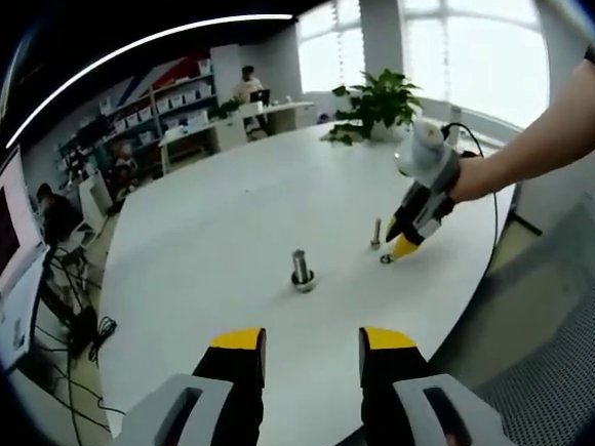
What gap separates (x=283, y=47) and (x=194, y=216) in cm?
500.0

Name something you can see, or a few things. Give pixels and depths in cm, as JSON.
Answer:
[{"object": "larger stud", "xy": [302, 271], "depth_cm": 29.9}]

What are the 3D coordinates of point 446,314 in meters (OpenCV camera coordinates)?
(0.212, 0.129, 0.236)

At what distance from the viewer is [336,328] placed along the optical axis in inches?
10.16

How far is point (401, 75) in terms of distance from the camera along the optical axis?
2.299 feet

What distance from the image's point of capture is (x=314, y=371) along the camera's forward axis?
0.213 meters

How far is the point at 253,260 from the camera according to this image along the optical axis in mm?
384

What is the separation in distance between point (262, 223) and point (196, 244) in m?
0.157

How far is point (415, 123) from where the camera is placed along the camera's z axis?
0.214 meters

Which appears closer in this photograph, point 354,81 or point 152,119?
point 354,81

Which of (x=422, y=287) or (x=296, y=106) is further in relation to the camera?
(x=296, y=106)

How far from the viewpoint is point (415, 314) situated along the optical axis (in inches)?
9.87

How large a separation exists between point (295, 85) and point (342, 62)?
1.420 meters

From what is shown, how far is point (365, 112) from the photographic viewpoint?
795mm

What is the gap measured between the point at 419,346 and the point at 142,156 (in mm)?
5582

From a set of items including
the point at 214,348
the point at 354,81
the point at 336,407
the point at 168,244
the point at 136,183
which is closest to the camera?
the point at 214,348

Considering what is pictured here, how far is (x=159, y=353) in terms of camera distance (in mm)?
238

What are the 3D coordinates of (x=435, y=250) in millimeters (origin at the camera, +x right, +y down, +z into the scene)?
(252, 49, 339)
